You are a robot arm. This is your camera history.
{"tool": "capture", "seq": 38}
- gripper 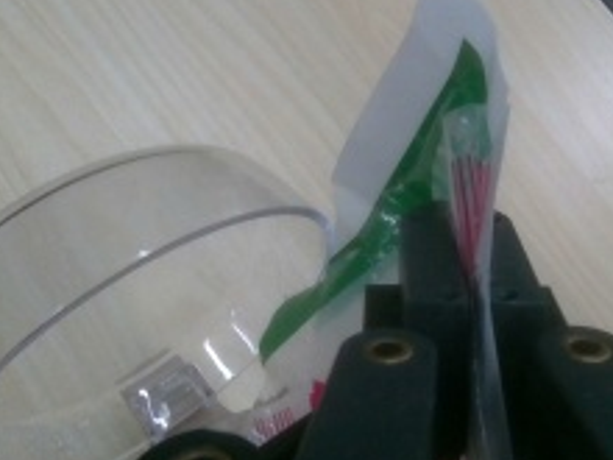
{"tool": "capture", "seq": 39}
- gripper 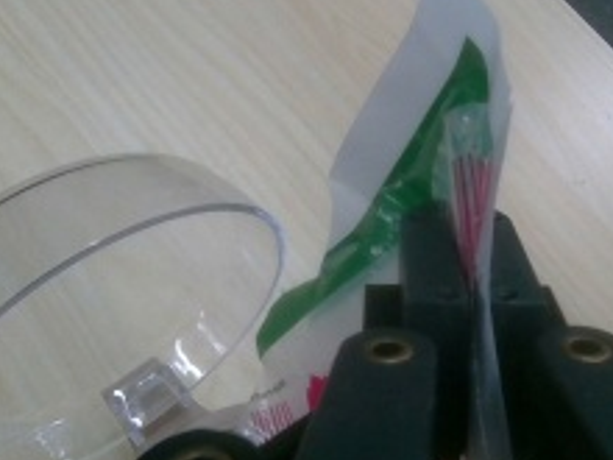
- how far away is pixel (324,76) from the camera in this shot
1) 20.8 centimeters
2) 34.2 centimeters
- 2
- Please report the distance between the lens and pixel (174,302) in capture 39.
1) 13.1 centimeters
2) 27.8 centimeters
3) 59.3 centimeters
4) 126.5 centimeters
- 2
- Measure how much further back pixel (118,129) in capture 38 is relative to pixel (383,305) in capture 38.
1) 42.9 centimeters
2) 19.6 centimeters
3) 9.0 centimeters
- 2
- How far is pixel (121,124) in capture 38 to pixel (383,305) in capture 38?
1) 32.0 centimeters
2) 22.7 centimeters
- 2
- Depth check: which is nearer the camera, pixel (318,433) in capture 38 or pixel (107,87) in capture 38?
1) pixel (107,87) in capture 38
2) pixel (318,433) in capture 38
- 2
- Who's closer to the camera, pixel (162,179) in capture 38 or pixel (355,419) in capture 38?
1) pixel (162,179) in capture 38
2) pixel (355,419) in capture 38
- 2
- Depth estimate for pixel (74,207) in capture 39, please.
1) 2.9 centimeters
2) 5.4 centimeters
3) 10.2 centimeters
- 3
